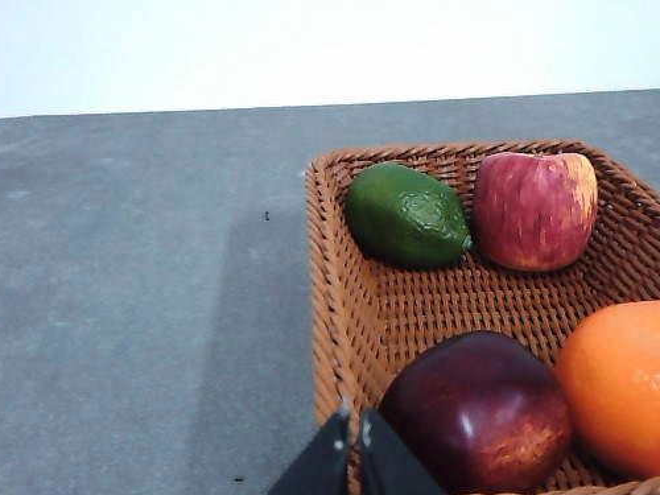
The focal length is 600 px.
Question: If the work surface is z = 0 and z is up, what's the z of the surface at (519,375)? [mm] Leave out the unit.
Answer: 71

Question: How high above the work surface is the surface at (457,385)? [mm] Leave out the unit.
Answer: 70

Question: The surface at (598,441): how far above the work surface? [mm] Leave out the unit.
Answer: 40

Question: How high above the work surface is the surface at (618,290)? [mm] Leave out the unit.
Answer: 22

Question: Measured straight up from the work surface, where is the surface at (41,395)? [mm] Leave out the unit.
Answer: 0

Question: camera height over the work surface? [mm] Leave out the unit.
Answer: 210

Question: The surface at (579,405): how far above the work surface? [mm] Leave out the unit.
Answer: 49

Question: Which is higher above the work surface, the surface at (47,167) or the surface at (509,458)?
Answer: surface at (509,458)

